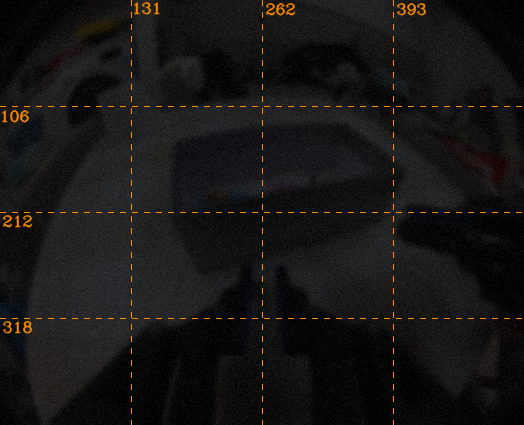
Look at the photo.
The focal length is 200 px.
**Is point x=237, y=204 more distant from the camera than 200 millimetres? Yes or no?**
no

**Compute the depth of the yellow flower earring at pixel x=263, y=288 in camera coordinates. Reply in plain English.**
Seen from the camera, the yellow flower earring at pixel x=263, y=288 lies at a depth of 128 millimetres.

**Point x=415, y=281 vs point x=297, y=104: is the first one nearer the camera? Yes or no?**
yes

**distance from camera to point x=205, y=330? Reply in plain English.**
Relative to the camera, point x=205, y=330 sits at a depth of 66 millimetres.

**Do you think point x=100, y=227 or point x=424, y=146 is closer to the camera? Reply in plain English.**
Of point x=100, y=227 and point x=424, y=146, the one in front from the camera's view is point x=100, y=227.

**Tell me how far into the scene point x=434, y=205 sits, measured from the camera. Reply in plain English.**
Judging by eye, point x=434, y=205 is 205 millimetres from the camera.

